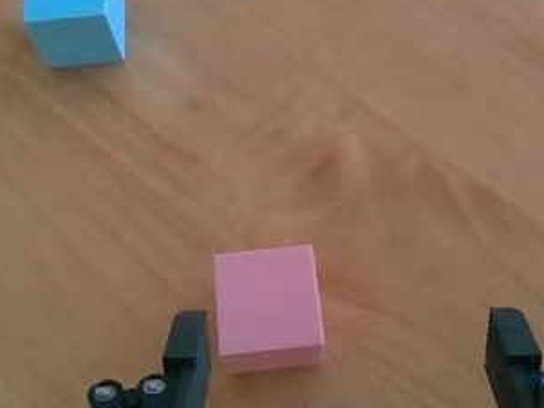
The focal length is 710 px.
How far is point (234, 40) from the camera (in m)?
0.28
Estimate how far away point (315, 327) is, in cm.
20.1
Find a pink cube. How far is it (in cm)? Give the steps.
Location: (270, 327)
Opposite edges: (262, 250), (274, 366)
Size in the image = sqrt((274 - 262)^2 + (366 - 250)^2) = 117 px
Actual size: about 3.5 cm
Distance = focal length * actual size / size in the image = 710 * 3.5 / 117 = 21.2 cm
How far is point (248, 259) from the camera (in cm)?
21.2
